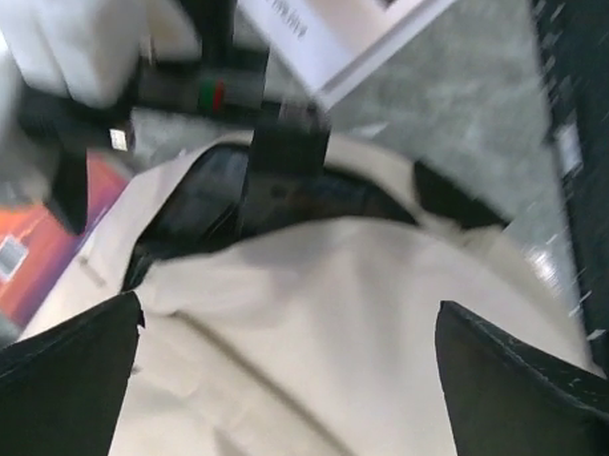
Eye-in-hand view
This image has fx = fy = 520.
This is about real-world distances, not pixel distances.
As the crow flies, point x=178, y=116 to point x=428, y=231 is 20.6 centimetres.
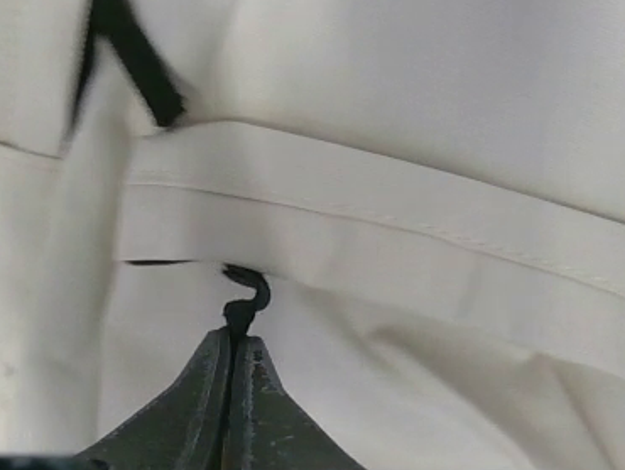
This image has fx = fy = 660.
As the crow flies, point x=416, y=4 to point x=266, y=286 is 8.0 centimetres.
